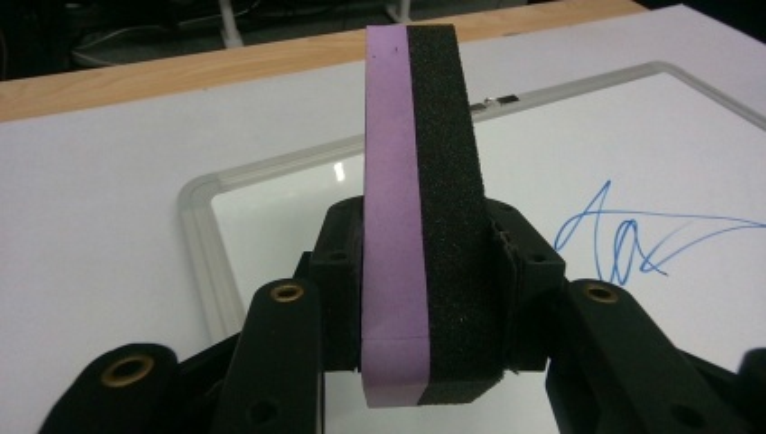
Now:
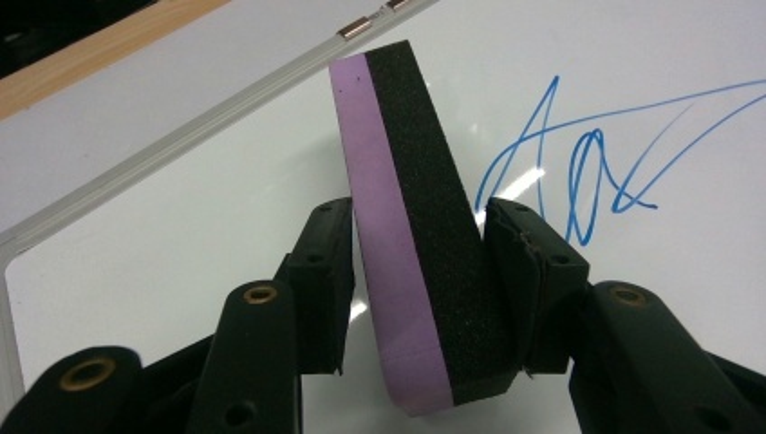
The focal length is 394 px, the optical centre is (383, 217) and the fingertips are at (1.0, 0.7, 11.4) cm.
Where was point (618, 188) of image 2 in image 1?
[644, 258]
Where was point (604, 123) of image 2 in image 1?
[638, 217]
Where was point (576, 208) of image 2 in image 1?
[617, 263]
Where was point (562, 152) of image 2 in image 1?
[610, 228]
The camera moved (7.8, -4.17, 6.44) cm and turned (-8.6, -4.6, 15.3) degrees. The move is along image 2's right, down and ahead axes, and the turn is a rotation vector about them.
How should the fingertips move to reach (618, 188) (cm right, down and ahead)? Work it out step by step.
Match in image 1: (644, 258)
Lens distortion: small
Corrected for the turn = (644, 258) rotated by (8.6, 4.6, -15.3) degrees = (688, 120)
Disparity in x = 688 - 618 = 70 px
Pixels from centre = 688 - 383 = 305 px
Depth = (focal length × move right - pixels from centre × move ahead) / disparity = (394 × 7.8 - 305 × 6.44) / 70 = (3073.2 - 1964.2) / 70 = 1109 / 70 = 15.8 cm
Right of the camera = (x - centre x) × depth / focal length = (618 - 383) × 15.8 / 394 = 9.4 cm
Down from the camera = (y - centre y) × depth / focal length = (188 - 217) × 15.8 / 394 = -1.2 cm
Offset = (right, down, depth) - fingertips = (9.4, -1.2, 15.8) - (1.0, 0.7, 11.4) = (8.4, -1.9, 4.4) cm
Between the fingers? no
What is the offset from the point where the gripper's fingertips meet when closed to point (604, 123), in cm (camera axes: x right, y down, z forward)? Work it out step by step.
Match in image 1: (638, 217)
Lens distortion: small
Corrected for the turn = (638, 217) rotated by (8.6, 4.6, -15.3) degrees = (674, 78)
Disparity in x = 674 - 604 = 70 px
Pixels from centre = 674 - 383 = 291 px
Depth = (focal length × move right - pixels from centre × move ahead) / disparity = (394 × 7.8 - 291 × 6.44) / 70 = (3073.2 - 1874.04) / 70 = 1199.16 / 70 = 17.1 cm
Right of the camera = (x - centre x) × depth / focal length = (604 - 383) × 17.1 / 394 = 9.6 cm
Down from the camera = (y - centre y) × depth / focal length = (123 - 217) × 17.1 / 394 = -4.1 cm
Offset = (right, down, depth) - fingertips = (9.6, -4.1, 17.1) - (1.0, 0.7, 11.4) = (8.6, -4.8, 5.7) cm
Between the fingers? no
